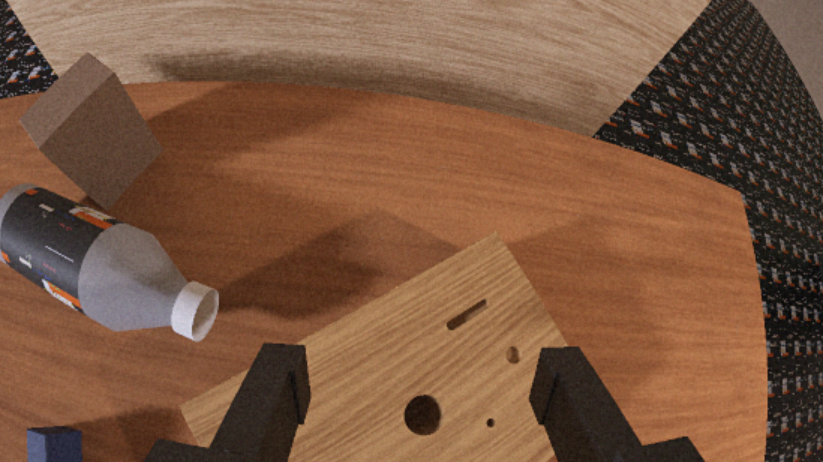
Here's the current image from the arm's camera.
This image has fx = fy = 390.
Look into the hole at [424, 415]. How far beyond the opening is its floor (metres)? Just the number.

0.033

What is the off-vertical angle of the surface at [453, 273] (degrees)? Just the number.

90

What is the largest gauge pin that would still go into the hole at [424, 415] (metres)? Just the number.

0.020

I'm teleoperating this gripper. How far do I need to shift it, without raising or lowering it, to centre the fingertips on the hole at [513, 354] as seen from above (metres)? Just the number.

0.061

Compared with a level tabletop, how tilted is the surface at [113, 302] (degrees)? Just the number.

42

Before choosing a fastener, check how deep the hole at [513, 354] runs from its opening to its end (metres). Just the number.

0.003

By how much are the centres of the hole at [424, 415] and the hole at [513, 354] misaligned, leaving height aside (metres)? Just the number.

0.056

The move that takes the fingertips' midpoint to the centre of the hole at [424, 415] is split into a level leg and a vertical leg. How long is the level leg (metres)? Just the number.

0.022

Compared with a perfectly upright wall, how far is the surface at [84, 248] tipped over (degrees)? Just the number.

82

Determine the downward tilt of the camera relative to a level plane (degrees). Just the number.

66

